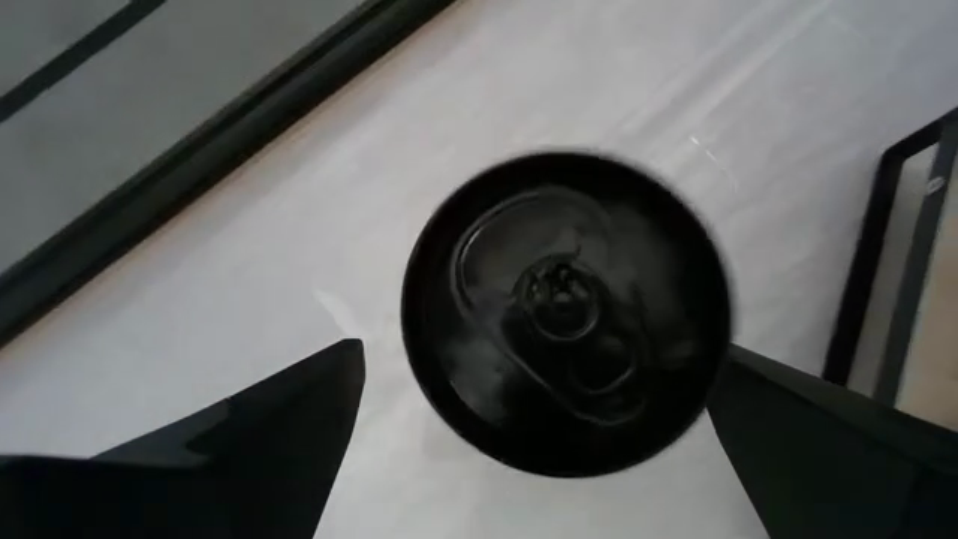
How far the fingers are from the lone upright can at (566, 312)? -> 1.3 in
